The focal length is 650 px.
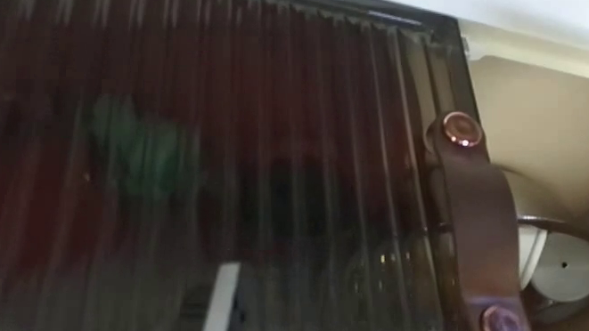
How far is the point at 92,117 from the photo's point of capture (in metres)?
0.205

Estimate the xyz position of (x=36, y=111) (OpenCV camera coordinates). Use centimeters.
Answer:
(-7.7, -1.6, 20.0)

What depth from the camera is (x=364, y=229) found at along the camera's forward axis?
8.42 inches

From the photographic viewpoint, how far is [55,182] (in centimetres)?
18.9

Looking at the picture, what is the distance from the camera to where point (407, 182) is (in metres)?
0.230

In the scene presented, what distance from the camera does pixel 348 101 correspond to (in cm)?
24.3

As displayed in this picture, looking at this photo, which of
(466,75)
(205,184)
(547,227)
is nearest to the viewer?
(205,184)

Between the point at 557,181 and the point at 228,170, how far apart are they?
33.6cm

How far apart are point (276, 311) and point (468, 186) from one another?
0.082 m

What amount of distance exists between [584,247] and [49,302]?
34.2 cm

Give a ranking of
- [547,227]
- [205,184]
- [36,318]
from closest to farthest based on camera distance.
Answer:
1. [36,318]
2. [205,184]
3. [547,227]

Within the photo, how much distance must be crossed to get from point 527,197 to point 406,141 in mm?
225

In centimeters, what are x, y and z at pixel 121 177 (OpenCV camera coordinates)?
(-5.2, 0.4, 19.7)

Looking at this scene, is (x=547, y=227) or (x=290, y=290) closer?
(x=290, y=290)

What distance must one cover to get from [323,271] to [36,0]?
13.1cm

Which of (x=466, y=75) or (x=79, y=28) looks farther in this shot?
(x=466, y=75)

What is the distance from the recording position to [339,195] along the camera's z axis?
219 millimetres

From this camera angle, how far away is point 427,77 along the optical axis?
0.860ft

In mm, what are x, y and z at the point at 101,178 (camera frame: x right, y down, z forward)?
(-57, 4, 195)

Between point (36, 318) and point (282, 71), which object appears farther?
point (282, 71)

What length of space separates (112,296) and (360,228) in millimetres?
82

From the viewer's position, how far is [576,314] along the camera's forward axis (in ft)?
1.615

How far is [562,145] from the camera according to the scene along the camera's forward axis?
437 mm
